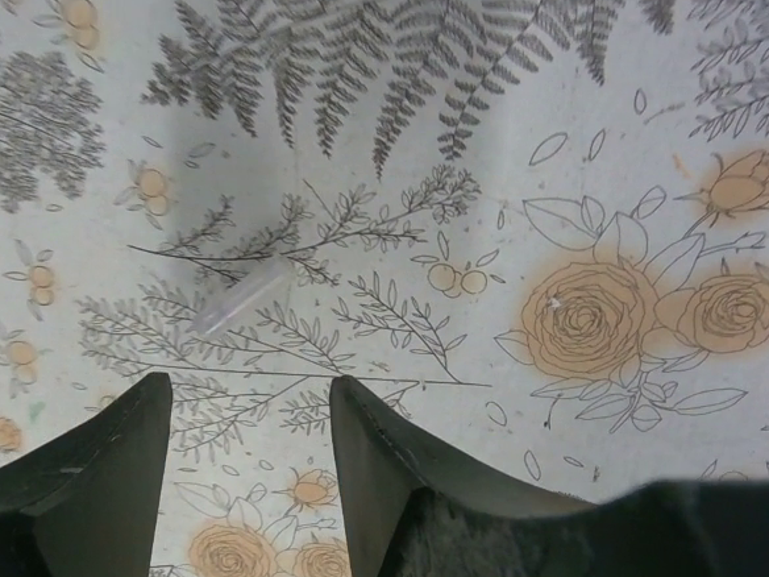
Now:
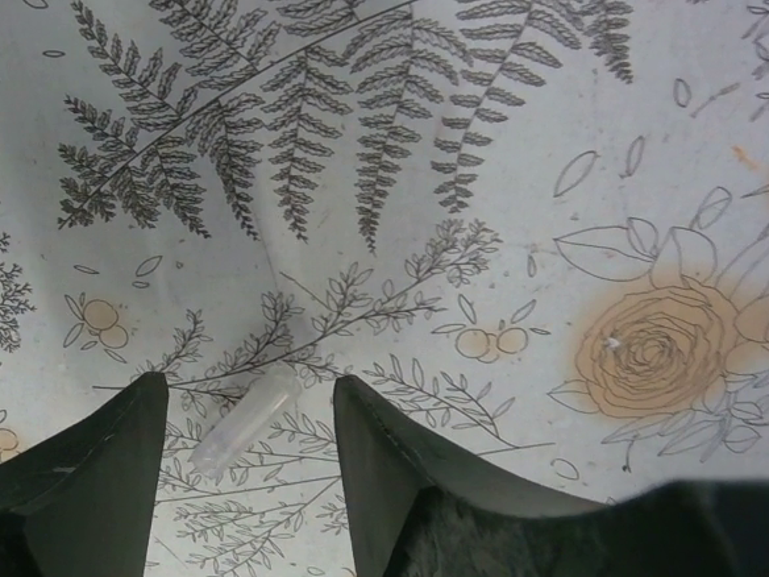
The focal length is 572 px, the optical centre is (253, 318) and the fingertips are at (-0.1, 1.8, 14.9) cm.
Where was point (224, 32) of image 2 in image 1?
out of view
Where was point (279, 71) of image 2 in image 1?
[341, 16]
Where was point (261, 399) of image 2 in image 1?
[259, 286]
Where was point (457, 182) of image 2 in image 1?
[456, 135]
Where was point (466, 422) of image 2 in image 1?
[423, 348]
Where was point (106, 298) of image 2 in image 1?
[160, 169]
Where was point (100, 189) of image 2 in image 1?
[183, 78]
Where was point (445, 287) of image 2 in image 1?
[429, 222]
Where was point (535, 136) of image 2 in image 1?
[522, 111]
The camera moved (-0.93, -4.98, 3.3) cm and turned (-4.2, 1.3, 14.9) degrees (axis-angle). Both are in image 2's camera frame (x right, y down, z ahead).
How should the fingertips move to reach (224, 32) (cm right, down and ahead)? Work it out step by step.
In image 1: out of view, so can't triangulate
Estimated depth ≈ 12.9 cm
Right of the camera = (x - centre x) * depth / focal length = (224 - 253) * 12.9 / 572 = -0.7 cm
Down from the camera = (y - centre y) * depth / focal length = (32 - 318) * 12.9 / 572 = -6.5 cm
From the fingertips = (right, down, depth) - fingertips = (-0.7, -6.5, 12.9) - (-0.1, 1.8, 14.9) = (-0.6, -8.3, -2.0) cm
Would the fingertips close on that exact spot? no
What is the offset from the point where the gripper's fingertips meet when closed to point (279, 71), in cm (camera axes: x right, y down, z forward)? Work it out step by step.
In image 1: (341, 16)
Lens distortion: small
Without the rotation = (341, 16) rotated by (4.2, -1.3, -14.9) degrees = (242, -50)
Parallax in y = -50 - 71 = -121 px
Pixels from centre = -50 - 318 = -368 px
Depth = (focal length * move down - pixels from centre * move ahead) / parallax = (572 * (-4.98) - (-368) * 3.3) / (-121) = (-2848.56 - (-1214.4)) / (-121) = -1634.16 / (-121) = 13.5 cm
Right of the camera = (x - centre x) * depth / focal length = (279 - 253) * 13.5 / 572 = 0.6 cm
Down from the camera = (y - centre y) * depth / focal length = (71 - 318) * 13.5 / 572 = -5.8 cm
From the fingertips = (right, down, depth) - fingertips = (0.6, -5.8, 13.5) - (-0.1, 1.8, 14.9) = (0.7, -7.6, -1.4) cm
Would the fingertips close on that exact spot? no
